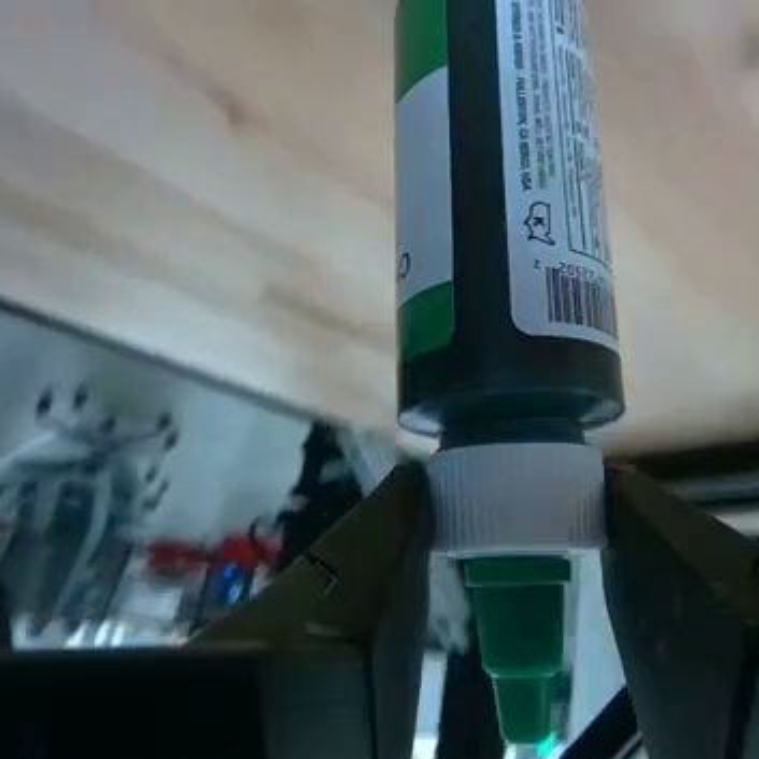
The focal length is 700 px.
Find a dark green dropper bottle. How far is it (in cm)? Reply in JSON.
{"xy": [504, 205], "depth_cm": 9.6}
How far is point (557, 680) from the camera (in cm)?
9.8
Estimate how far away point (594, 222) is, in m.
0.103
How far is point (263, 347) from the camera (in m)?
0.306
